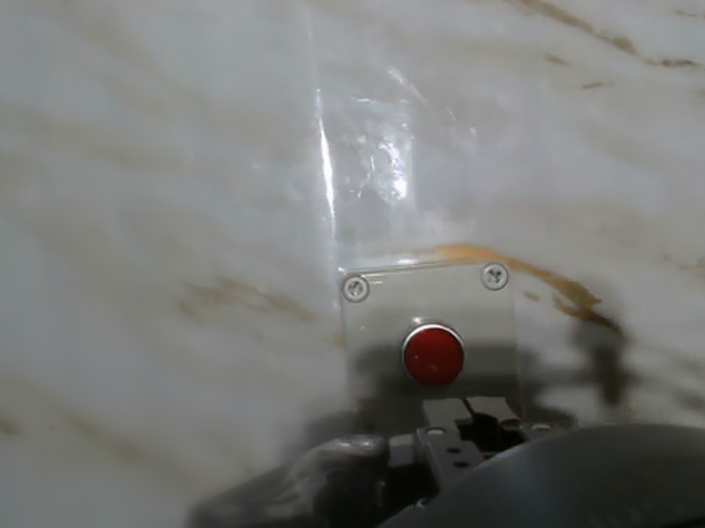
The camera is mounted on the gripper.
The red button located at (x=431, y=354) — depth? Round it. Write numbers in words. Twenty-seven centimetres.
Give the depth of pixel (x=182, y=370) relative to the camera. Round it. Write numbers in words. Thirty-seven centimetres.
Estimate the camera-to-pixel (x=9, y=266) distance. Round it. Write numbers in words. Thirty-seven centimetres.
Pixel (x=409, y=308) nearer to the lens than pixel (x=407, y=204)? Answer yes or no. Yes.
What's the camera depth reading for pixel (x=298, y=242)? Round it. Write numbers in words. Thirty-seven centimetres.
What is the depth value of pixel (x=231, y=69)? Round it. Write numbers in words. Thirty-seven centimetres.
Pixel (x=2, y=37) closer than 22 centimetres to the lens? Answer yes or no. No.
